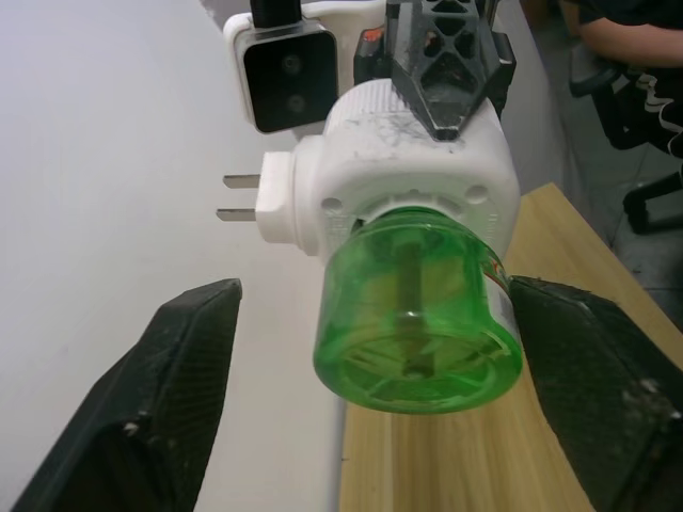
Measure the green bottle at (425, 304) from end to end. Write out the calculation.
Physical size: about 4.7 cm
Edge pixels: (410, 412), (438, 213)
Apparent size = sqrt((438 - 410)^2 + (412 - 213)^2) = 201 px
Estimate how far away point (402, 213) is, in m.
0.094
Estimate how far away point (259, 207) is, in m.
0.115
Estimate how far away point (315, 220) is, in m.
0.108
